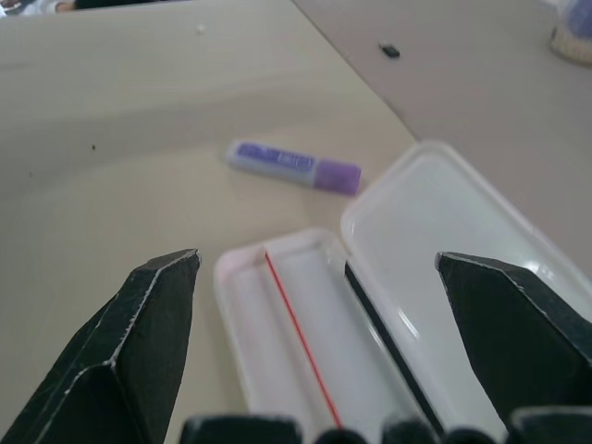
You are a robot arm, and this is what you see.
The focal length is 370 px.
Work out how long the purple marker located at (336, 176) is.
11.1 cm.

The black strip located at (379, 324) and the purple marker located at (336, 176): which is further from the camera?
The purple marker.

From this vantage point, how far off is the thin red stick located at (272, 268)?
24.6 cm.

